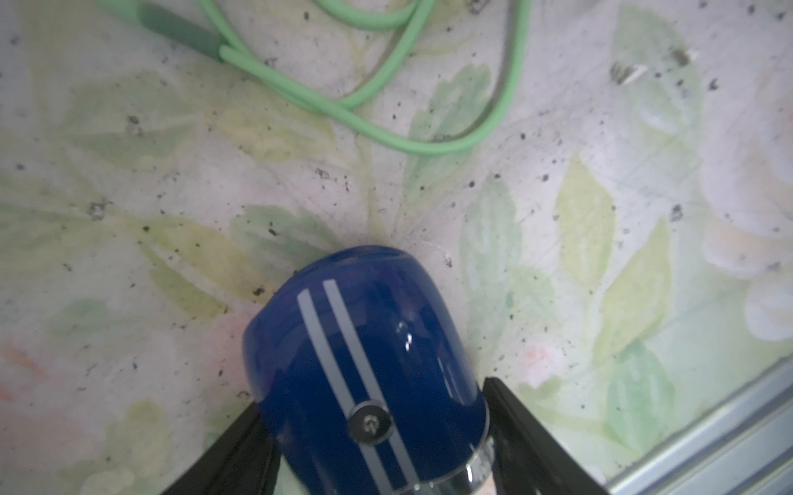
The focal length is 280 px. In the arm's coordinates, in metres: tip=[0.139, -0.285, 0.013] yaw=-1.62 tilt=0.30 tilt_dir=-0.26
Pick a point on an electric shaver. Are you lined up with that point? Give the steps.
Electric shaver: pixel (365, 368)
Spot straight below the gripper: (388, 396)
Gap right in the image: about -0.007 m
Gap up in the image: about 0.027 m
Image right, in the arm's axes = (cos(yaw), sin(yaw)) = (cos(-1.62), sin(-1.62)) = (-0.049, -0.999)
Image up, in the arm's axes = (-sin(yaw), cos(yaw)) = (0.999, -0.049)
Move = gap right * image right + gap up * image up = -0.007 * (-0.049, -0.999) + 0.027 * (0.999, -0.049) = (0.027, 0.006) m
Goal = tip + move = (0.139, -0.285) + (0.027, 0.006) = (0.166, -0.279) m
Length of the move = sqrt(0.027^2 + 0.006^2) = 0.028 m
Lined up (within 0.02 m)? 0.028 >= 0.02, so no
